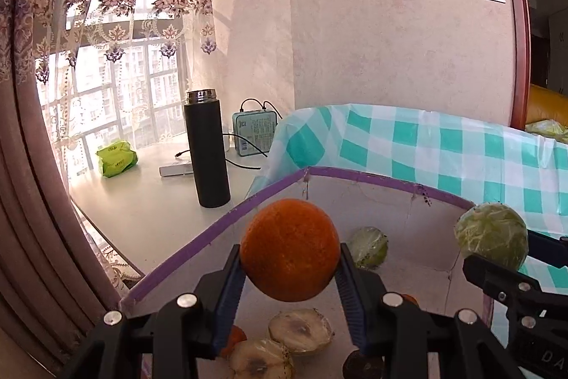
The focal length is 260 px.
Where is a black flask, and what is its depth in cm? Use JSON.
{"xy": [207, 148], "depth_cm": 43.7}
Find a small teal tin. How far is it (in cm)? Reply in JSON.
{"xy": [253, 132], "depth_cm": 72.7}
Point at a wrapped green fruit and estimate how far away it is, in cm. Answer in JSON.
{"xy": [370, 248], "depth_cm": 31.7}
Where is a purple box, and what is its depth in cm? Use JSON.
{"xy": [192, 248], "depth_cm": 23.1}
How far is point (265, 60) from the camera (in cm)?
85.2
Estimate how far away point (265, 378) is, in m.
0.182
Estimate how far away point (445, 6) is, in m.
0.633
